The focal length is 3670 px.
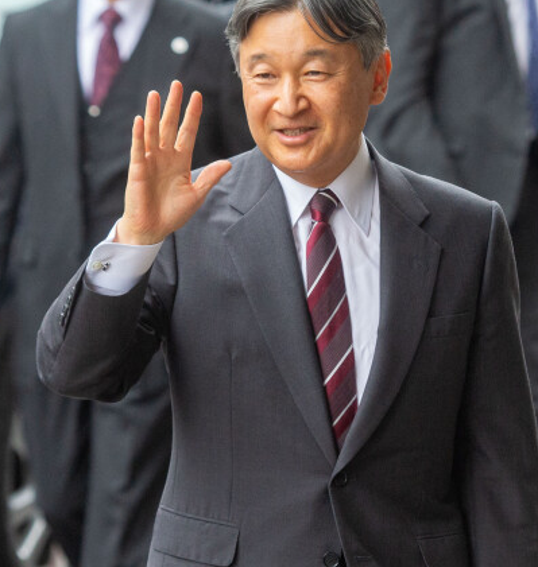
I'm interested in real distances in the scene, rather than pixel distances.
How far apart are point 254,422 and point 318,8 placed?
0.60 m

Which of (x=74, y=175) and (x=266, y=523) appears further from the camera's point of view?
(x=74, y=175)

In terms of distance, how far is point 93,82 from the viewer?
803 cm

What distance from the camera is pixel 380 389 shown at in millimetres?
4831

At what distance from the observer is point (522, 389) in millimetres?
5139

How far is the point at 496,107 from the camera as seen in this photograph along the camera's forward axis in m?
9.17

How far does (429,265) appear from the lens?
496 cm

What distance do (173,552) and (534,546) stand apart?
509mm

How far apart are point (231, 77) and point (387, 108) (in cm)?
84

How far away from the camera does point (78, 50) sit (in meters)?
8.07

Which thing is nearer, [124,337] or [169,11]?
[124,337]

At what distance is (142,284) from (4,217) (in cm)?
339

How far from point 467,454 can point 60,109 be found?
297 cm

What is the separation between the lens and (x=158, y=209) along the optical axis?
4.64 m

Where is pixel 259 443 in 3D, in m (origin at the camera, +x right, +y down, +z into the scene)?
(-0.01, 0.21, 4.91)

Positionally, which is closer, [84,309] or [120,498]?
[84,309]

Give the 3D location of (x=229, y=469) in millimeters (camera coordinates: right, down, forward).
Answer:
(-53, 251, 4948)

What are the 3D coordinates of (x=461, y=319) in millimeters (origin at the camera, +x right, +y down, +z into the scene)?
(262, 50, 4987)

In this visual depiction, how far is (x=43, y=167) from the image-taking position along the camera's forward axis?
801 centimetres

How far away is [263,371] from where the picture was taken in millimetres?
4886

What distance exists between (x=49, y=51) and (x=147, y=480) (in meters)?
0.96
